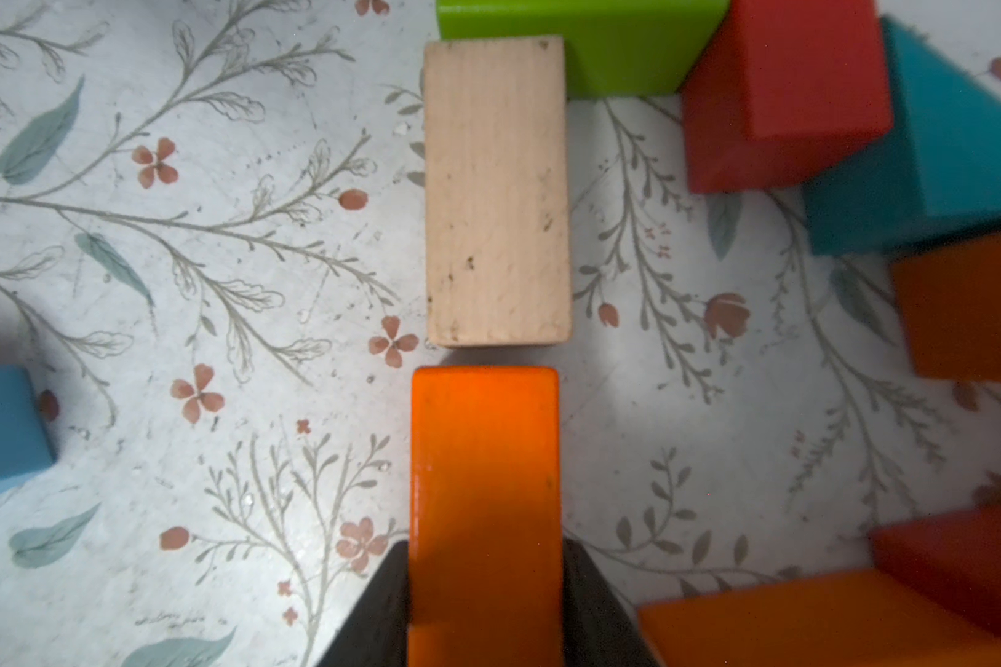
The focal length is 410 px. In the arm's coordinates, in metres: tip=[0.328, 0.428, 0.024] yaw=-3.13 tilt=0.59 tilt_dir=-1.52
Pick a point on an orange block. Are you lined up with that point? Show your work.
Orange block: pixel (486, 500)
Spot straight below the gripper: (493, 567)
Offset right in the image ≈ -0.001 m
Offset up in the image ≈ 0.018 m
Image right, in the arm's axes = (cos(yaw), sin(yaw)) = (cos(-3.13), sin(-3.13)) = (-1.000, -0.012)
Image up, in the arm's axes = (-sin(yaw), cos(yaw)) = (0.012, -1.000)
Move = offset right · image right + offset up · image up = -0.001 · (-1.000, -0.012) + 0.018 · (0.012, -1.000) = (0.001, -0.018) m
Goal = tip + move = (0.328, 0.428) + (0.001, -0.018) = (0.329, 0.410) m
Length of the move = √(0.001² + (-0.018)²) = 0.018 m
Lined up (within 0.02 m)? 0.018 < 0.02, so yes
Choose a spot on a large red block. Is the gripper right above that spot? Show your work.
Large red block: pixel (785, 93)
Spot straight below the gripper: (493, 567)
Offset right in the image ≈ 0.060 m
Offset up in the image ≈ 0.093 m
Image right, in the arm's axes = (cos(yaw), sin(yaw)) = (cos(-3.13), sin(-3.13)) = (-1.000, -0.012)
Image up, in the arm's axes = (-sin(yaw), cos(yaw)) = (0.012, -1.000)
Move = offset right · image right + offset up · image up = 0.060 · (-1.000, -0.012) + 0.093 · (0.012, -1.000) = (-0.059, -0.094) m
Goal = tip + move = (0.328, 0.428) + (-0.059, -0.094) = (0.269, 0.334) m
Length of the move = √((-0.059)² + (-0.094)²) = 0.111 m
Lined up (within 0.02 m)? 0.111 ≥ 0.02, so no
